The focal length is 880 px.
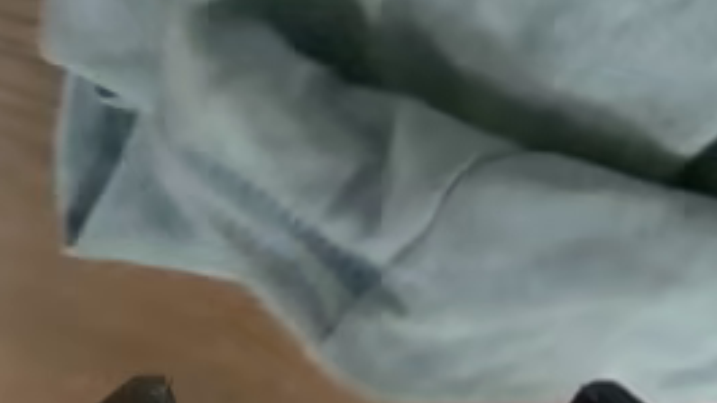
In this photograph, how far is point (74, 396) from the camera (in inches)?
9.37

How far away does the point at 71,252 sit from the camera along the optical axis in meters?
0.212

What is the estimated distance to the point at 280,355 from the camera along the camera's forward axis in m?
0.226

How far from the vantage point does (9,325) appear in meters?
0.232

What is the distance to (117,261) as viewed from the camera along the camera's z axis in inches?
8.62

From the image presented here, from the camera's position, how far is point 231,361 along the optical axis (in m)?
0.229

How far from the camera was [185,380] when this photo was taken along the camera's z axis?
0.232m

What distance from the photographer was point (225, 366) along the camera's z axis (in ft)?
0.753

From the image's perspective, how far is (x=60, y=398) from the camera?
23.9 cm

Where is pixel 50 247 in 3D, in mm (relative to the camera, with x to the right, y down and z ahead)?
(-77, 12, 221)
